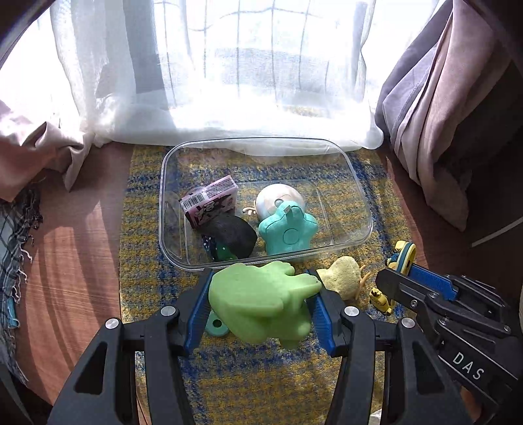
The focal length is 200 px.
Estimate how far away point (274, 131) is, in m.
0.319
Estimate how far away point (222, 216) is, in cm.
23.0
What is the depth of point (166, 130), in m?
0.296
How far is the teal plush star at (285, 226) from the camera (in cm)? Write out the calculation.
Physical size ~ 7.3 cm
Opposite edges: (259, 231), (317, 222)
Size in pixels = sqrt((317 - 259)**2 + (231 - 222)**2) = 59 px
Distance = focal length * physical size / size in pixels = 200 * 7.3 / 59 = 24.7 cm
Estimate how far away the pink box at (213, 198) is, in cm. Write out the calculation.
Physical size ~ 7.1 cm
Opposite edges: (184, 214), (237, 186)
Size in pixels = sqrt((237 - 184)**2 + (214 - 186)**2) = 60 px
Distance = focal length * physical size / size in pixels = 200 * 7.1 / 60 = 23.7 cm
